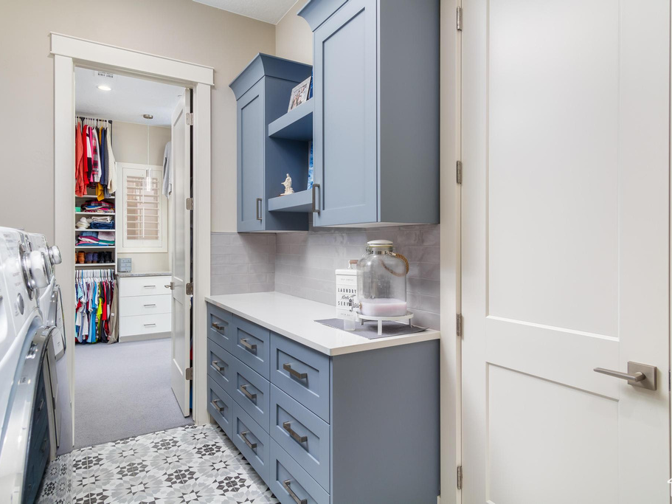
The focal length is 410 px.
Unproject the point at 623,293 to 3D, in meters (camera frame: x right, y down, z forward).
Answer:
(0.80, 0.12, 1.16)

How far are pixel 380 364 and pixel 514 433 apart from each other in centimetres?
52

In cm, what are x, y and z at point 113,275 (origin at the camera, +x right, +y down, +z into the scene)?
(-288, 31, 516)

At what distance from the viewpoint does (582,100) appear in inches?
49.5

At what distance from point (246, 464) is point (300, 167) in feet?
5.85

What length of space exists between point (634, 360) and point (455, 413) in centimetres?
69

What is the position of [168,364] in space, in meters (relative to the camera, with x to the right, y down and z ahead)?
(-1.72, 1.15, 4.13)

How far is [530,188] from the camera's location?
1.40 metres

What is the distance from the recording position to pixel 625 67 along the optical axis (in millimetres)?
1155

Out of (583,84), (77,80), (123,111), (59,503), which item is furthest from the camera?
(123,111)

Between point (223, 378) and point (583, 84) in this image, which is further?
point (223, 378)

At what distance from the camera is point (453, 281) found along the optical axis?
1.65 meters

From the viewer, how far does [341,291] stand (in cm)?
182

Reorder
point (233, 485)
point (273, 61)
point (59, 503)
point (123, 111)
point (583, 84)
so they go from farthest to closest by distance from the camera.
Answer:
1. point (123, 111)
2. point (273, 61)
3. point (233, 485)
4. point (583, 84)
5. point (59, 503)

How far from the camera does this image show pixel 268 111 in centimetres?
245

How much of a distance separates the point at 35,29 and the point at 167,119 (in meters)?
3.13

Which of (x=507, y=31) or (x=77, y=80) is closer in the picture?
(x=507, y=31)

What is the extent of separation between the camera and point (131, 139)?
5400 mm

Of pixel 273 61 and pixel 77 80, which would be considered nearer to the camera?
pixel 273 61

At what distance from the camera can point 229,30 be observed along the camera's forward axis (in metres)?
2.82

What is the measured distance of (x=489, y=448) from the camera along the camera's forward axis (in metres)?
1.54

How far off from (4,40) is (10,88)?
0.26m

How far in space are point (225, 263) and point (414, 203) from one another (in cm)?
165
